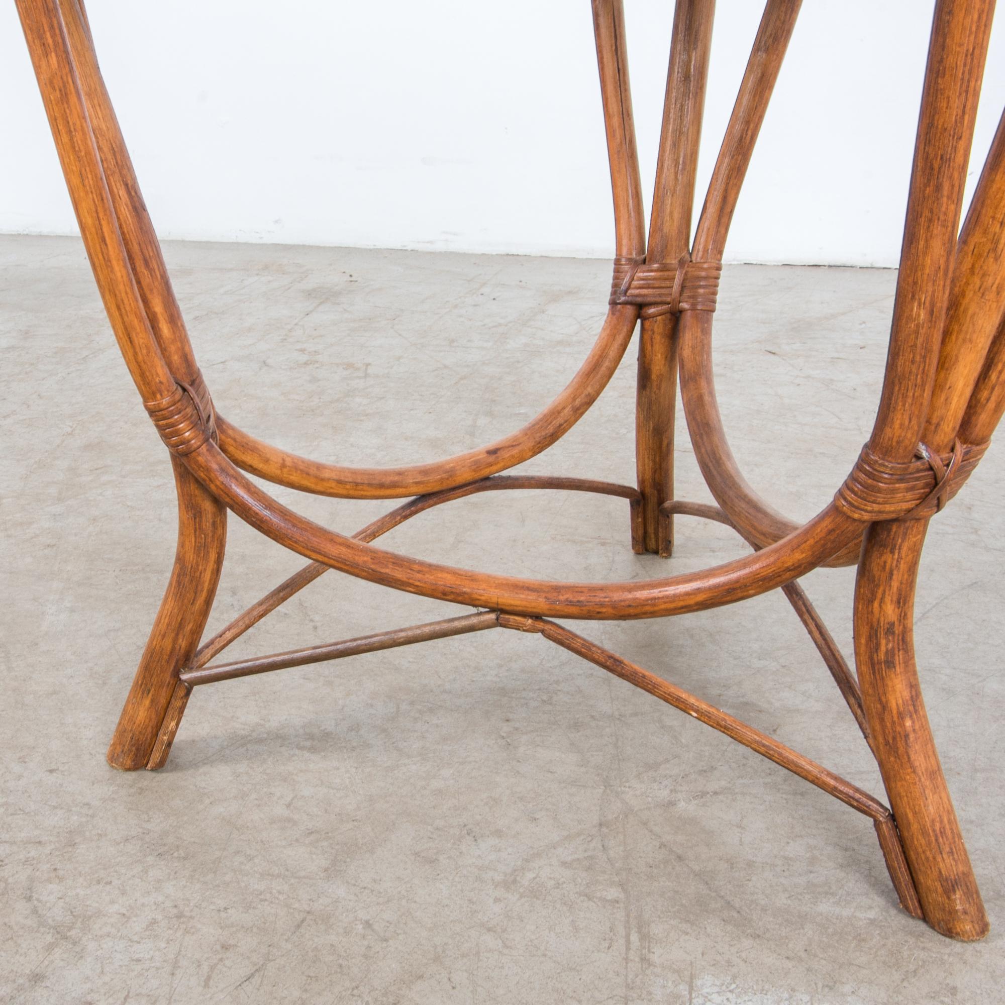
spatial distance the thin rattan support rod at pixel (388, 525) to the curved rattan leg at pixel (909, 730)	45.0 cm
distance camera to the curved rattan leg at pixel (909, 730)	107.1 cm
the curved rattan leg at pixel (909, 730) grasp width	3.5 cm
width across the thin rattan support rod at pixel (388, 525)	1.3 cm
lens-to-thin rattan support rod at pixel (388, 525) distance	132.6 cm
